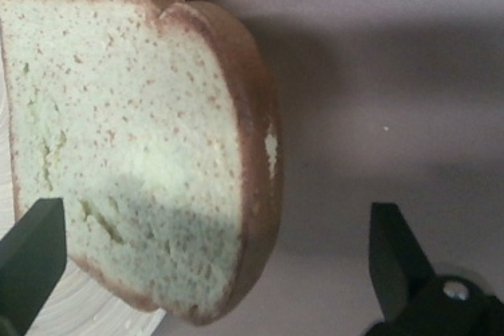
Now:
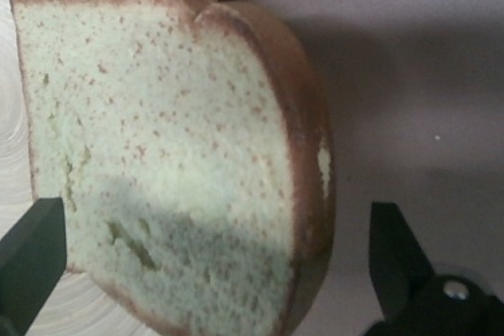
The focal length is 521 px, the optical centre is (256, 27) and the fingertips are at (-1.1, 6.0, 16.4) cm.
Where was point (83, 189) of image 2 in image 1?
[59, 170]
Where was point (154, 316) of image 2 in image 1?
[121, 286]
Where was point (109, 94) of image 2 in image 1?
[83, 82]
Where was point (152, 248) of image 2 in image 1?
[119, 223]
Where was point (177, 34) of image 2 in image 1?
[144, 29]
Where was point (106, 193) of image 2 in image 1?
[79, 174]
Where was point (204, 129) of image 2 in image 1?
[167, 115]
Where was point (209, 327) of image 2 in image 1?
[169, 294]
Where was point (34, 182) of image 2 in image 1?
[13, 164]
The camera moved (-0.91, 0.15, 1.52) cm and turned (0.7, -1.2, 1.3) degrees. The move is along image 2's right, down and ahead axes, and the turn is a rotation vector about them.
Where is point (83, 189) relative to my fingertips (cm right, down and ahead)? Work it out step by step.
Match in image 1: (59, 170)
Lens distortion: small
Without the rotation = (59, 170) rotated by (-0.7, 1.2, -1.3) degrees = (74, 180)
Disparity in x = 74 - 83 = -9 px, too small to triangulate
Depth ~ 18.4 cm
Right of the camera = (x - centre x) * depth / focal length = (83 - 256) * 18.4 / 521 = -6.1 cm
Down from the camera = (y - centre y) * depth / focal length = (189 - 27) * 18.4 / 521 = 5.7 cm
From the fingertips = (right, down, depth) - fingertips = (-6.1, 5.7, 18.4) - (-1.1, 6.0, 16.4) = (-5.0, -0.3, 2.0) cm
Is that point where the fingertips would close? no
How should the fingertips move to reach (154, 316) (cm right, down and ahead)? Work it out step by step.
Match in image 1: (121, 286)
Lens distortion: small
Without the rotation = (121, 286) rotated by (-0.7, 1.2, -1.3) degrees = (138, 296)
Disparity in y = 296 - 316 = -20 px
Pixels from centre = 296 - 27 = 269 px
Depth = (focal length * move down - pixels from centre * move ahead) / disparity = (521 * 0.15 - 269 * 1.52) / (-20) = (78.15 - 408.88) / (-20) = -330.73 / (-20) = 16.5 cm
Right of the camera = (x - centre x) * depth / focal length = (154 - 256) * 16.5 / 521 = -3.2 cm
Down from the camera = (y - centre y) * depth / focal length = (316 - 27) * 16.5 / 521 = 9.2 cm
From the fingertips = (right, down, depth) - fingertips = (-3.2, 9.2, 16.5) - (-1.1, 6.0, 16.4) = (-2.1, 3.2, 0.1) cm
Is that point where the fingertips would close? no
